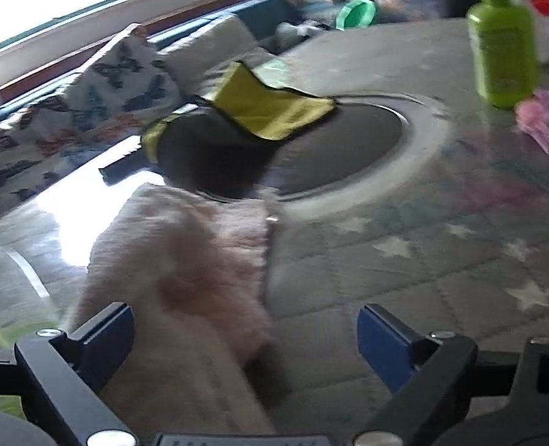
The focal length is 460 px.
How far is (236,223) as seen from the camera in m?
0.354

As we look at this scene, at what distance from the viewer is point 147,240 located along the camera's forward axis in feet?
0.639

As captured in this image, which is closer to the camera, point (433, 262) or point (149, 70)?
point (433, 262)

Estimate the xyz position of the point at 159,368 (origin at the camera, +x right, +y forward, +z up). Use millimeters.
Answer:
(-47, 177, -60)

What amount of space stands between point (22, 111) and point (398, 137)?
1.753 m

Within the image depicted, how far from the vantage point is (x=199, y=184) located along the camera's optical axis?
464mm

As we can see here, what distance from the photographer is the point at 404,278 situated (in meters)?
0.260

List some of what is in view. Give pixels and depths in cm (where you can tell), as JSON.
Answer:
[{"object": "pink towel", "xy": [183, 267]}, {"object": "bench", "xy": [489, 242], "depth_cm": 26.2}]

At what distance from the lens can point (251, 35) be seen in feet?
8.274

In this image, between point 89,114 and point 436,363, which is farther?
point 89,114

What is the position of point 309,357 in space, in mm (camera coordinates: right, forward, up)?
(19, 229, -70)

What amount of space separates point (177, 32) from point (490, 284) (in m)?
2.410

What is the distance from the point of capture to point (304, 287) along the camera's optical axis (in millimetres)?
279

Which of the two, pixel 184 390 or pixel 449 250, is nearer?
pixel 184 390

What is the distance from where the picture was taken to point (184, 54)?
2.139 m

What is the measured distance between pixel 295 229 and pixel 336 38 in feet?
2.406

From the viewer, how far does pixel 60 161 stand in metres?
1.668

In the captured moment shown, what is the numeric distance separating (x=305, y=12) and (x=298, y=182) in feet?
8.825
